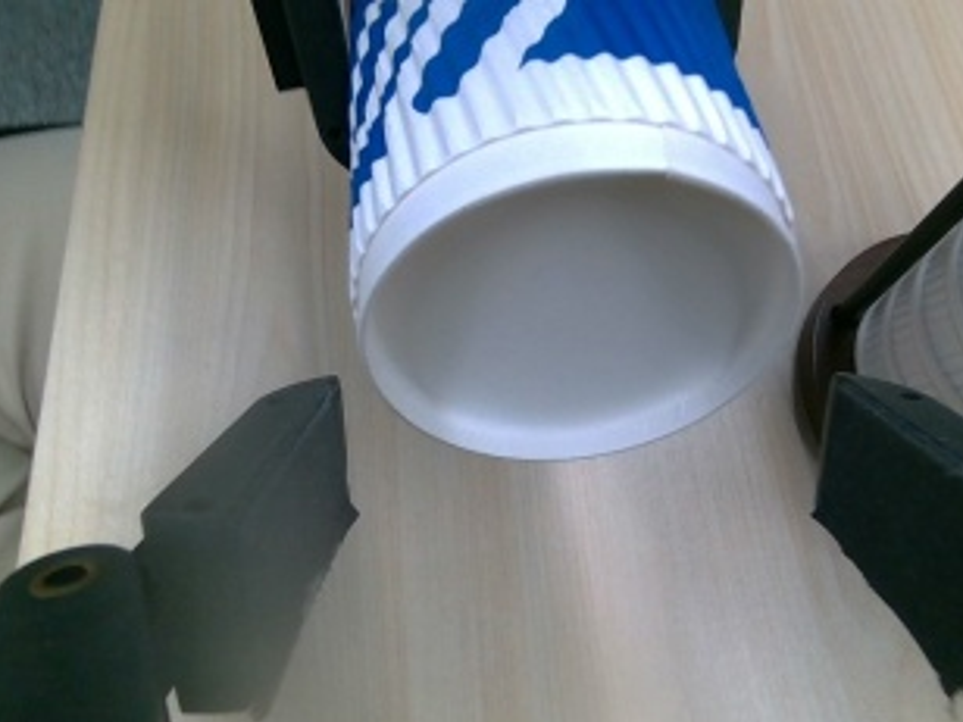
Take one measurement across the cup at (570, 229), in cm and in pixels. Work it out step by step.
Actual size ~ 5.0 cm
Opposite edges: (354, 229), (792, 229)
Size in the image = 792 - 354 = 438 px
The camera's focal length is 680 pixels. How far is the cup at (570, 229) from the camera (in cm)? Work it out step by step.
Depth = focal length * actual size / size in the image = 680 * 5.0 / 438 = 7.8 cm
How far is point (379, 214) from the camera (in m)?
0.08
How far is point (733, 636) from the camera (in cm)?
18.7
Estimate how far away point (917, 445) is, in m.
0.08
